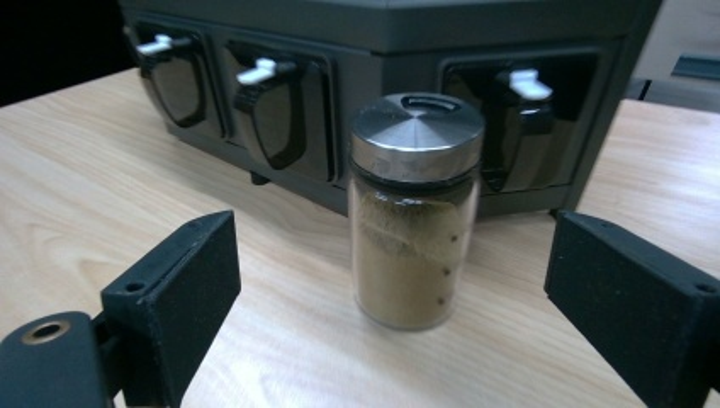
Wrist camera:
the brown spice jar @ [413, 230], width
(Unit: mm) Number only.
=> 51
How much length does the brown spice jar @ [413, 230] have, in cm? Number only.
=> 10.5
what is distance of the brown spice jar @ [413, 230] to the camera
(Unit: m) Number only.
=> 0.140
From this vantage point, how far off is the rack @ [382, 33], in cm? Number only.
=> 15.2
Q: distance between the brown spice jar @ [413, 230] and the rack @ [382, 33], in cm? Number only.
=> 8.2
